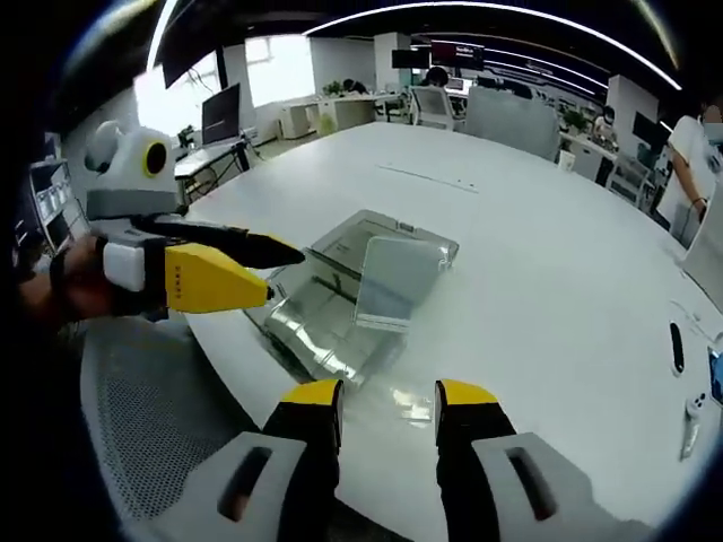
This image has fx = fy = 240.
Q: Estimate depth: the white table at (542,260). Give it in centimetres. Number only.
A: 33.3
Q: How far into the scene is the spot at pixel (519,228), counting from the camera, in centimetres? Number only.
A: 39.3
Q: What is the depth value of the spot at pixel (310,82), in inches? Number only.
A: 145.3
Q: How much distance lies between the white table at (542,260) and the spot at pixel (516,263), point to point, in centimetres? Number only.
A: 5.9
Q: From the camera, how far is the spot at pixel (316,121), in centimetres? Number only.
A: 368.2
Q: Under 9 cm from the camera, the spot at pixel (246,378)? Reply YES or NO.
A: NO
